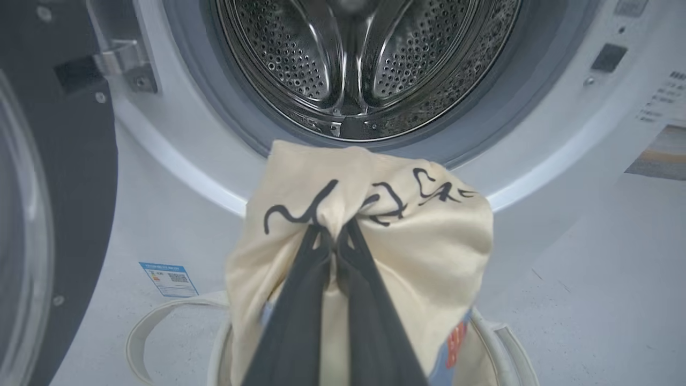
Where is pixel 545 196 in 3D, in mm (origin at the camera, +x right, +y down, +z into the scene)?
(237, 8, 296)

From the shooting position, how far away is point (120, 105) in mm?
229

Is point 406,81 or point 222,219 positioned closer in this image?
point 222,219

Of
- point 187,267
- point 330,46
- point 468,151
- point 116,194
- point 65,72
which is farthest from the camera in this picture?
point 330,46

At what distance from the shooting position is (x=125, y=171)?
0.268m

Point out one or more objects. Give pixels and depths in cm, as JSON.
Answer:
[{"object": "blue label", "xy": [169, 278], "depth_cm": 40.5}]

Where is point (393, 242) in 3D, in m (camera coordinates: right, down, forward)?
(0.021, 0.021, 0.102)

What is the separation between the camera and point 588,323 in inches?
21.39

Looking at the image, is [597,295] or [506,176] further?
[597,295]

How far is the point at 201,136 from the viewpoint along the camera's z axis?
0.862 feet

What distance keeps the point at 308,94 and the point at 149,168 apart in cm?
40.4

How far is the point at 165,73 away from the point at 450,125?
0.289 meters

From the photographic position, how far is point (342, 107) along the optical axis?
0.623 metres

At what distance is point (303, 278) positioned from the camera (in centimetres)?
7.2

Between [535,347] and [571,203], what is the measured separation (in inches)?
14.32

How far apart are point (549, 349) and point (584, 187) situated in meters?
0.400

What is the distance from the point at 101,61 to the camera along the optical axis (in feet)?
0.589

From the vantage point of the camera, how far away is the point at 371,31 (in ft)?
1.707
